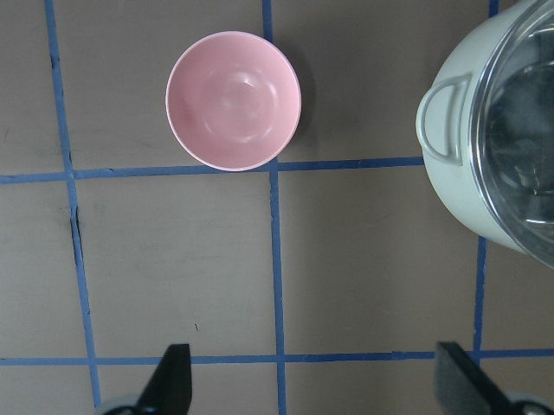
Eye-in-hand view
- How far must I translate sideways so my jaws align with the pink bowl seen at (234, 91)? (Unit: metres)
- Left by 0.062 m.
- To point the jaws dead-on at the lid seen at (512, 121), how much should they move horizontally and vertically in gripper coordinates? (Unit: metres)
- Right by 0.227 m / up by 0.120 m.
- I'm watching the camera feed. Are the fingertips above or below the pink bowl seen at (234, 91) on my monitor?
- Below.
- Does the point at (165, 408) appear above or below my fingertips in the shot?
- Below.
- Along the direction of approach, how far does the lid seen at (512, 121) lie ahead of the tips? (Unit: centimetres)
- 26.2 cm.
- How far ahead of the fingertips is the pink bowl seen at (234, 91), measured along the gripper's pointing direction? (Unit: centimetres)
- 29.5 cm.
